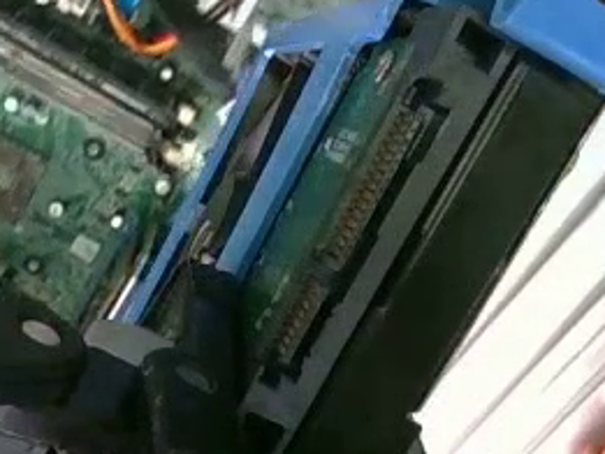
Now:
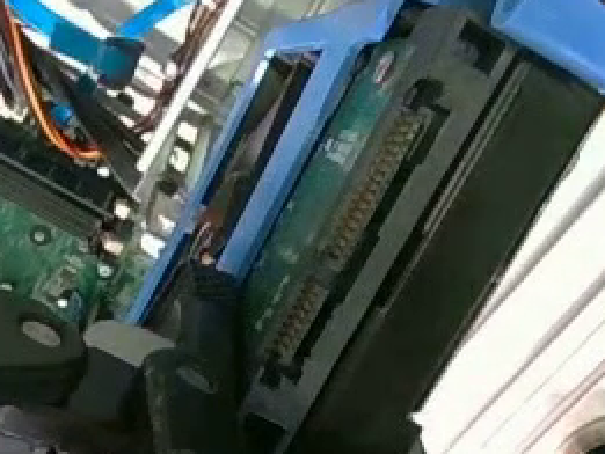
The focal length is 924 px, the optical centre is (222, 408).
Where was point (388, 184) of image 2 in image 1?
on the gripper
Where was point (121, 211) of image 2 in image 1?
[185, 117]
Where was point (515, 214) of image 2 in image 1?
on the gripper
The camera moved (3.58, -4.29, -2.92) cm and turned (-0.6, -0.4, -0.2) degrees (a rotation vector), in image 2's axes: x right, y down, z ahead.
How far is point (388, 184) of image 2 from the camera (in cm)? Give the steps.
In image 1: it moves with the camera, so can't triangulate
Depth by eye ≈ 11.4 cm
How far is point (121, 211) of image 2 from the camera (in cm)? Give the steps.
In image 1: (185, 117)
Lens distortion: small
Corrected for the turn = (185, 117) rotated by (0.6, 0.4, 0.2) degrees = (192, 106)
Parallax in y = 106 − 211 = -105 px
Pixels from centre = 106 − 408 = -302 px
Depth = (focal length × move down − pixels from centre × move ahead) ÷ parallax = (924 × (-4.29) − (-302) × (-2.92)) ÷ (-105) = (-3963.96 − 881.84) ÷ (-105) = -4845.8 ÷ (-105) = 46.2 cm
